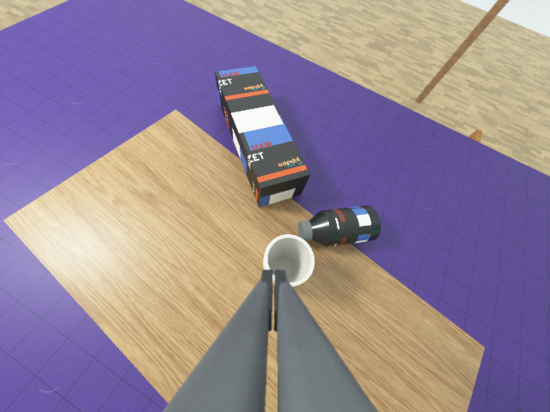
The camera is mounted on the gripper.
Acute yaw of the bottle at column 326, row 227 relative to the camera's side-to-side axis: 9°
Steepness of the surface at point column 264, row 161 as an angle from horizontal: 0°
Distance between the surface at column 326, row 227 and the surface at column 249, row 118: 21.4 cm
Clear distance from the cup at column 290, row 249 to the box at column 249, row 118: 7.7 cm
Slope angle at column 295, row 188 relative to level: 90°
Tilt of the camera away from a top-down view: 25°
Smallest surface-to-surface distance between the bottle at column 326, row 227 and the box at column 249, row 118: 4.7 cm
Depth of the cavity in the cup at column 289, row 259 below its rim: 7.8 cm
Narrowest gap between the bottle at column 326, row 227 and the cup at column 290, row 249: 2.3 cm
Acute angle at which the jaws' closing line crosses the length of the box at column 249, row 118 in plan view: 68°
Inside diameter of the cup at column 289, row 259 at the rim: 5.1 cm
